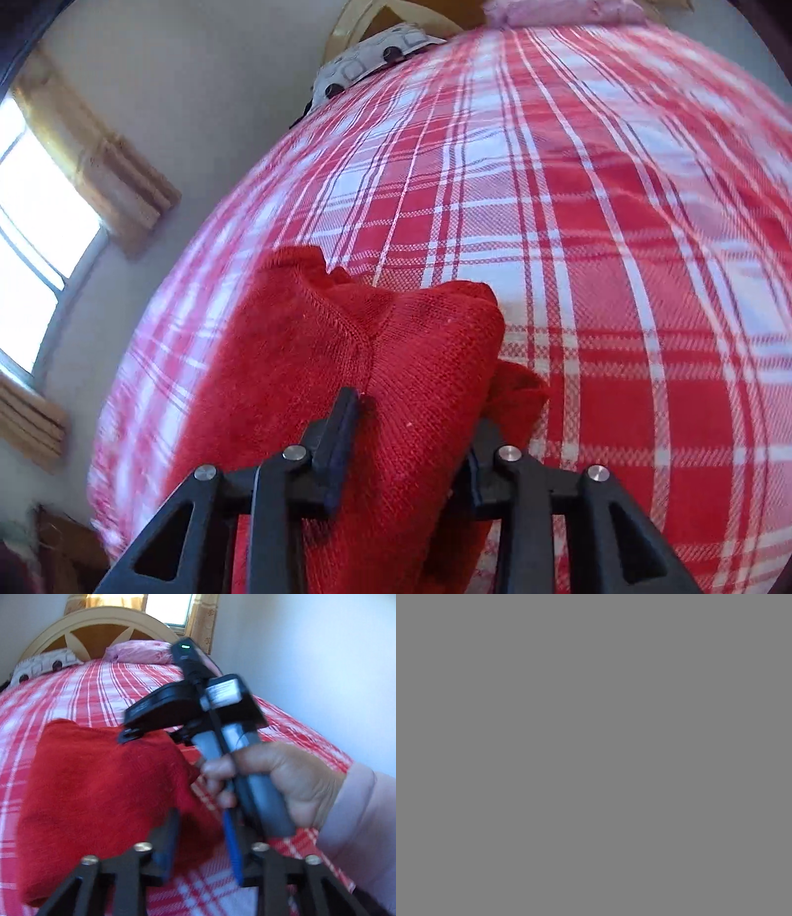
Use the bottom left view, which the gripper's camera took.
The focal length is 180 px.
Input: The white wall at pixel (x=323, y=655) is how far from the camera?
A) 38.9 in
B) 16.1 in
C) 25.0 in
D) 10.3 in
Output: A) 38.9 in
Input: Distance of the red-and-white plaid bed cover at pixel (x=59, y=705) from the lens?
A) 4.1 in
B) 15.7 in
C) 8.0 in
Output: B) 15.7 in
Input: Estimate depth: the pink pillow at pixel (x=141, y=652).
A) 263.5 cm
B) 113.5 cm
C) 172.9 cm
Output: B) 113.5 cm
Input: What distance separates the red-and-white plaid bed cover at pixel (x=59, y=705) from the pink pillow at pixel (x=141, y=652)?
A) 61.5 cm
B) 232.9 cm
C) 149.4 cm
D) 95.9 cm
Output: D) 95.9 cm
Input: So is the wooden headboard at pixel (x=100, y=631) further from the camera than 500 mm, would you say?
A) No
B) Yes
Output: B) Yes
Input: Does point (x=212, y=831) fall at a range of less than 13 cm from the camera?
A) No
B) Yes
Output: A) No
